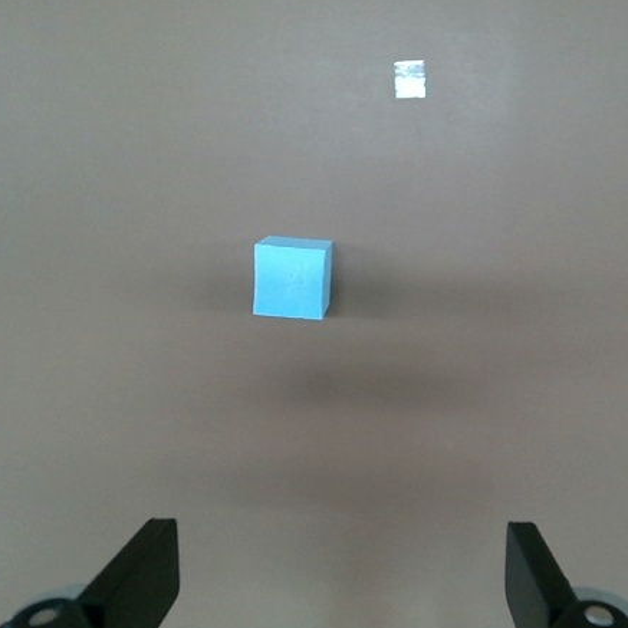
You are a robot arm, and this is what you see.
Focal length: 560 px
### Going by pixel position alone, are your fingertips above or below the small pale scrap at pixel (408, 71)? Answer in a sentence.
In the photo, the fingertips are below the small pale scrap at pixel (408, 71).

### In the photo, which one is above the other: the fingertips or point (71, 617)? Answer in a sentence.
The fingertips appear above point (71, 617) in the photo.

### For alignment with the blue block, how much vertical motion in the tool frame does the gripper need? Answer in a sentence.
In the tool frame, the up-or-down offset from the tool line to the blue block is 83 millimeters up.

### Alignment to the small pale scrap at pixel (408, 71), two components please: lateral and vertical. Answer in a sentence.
Centering the claw on the small pale scrap at pixel (408, 71) means moving it 35 millimeters to the right and 247 millimeters up.

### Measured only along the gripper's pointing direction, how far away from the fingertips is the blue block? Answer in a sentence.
The gripper's remaining advance to be level with the blue block is 315 millimeters.

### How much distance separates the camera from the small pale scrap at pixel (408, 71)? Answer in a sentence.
The camera depth at the small pale scrap at pixel (408, 71) is 471 millimeters.

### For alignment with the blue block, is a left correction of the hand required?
yes

